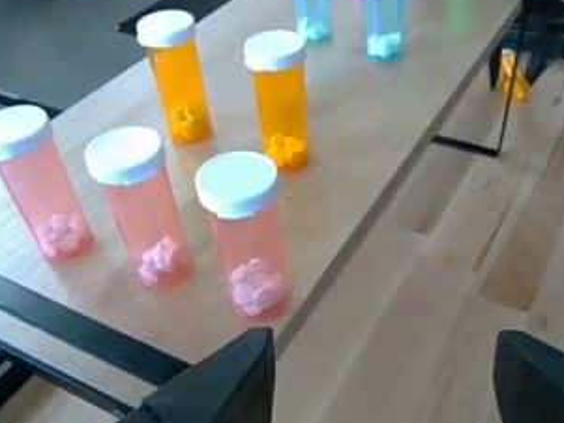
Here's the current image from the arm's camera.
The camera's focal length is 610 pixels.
If the image were flipped top to bottom before planning, on which side, right or left, would the small orange plastic medicine bottle seen at <169, 25> appear?
A) right
B) left
Answer:
B)
If you covered the right half of this photo with your hand, would most of the pink bottle seen at <126, 154> still be visible?
A) no
B) yes
Answer:
B)
Calling sorted(objects, key=lambda o: o.y) on pixel coordinates with y pointing down, which is last, the small orange plastic medicine bottle seen at <169, 25> or the pink bottle seen at <126, 154>?
A) the pink bottle
B) the small orange plastic medicine bottle
Answer:
A)
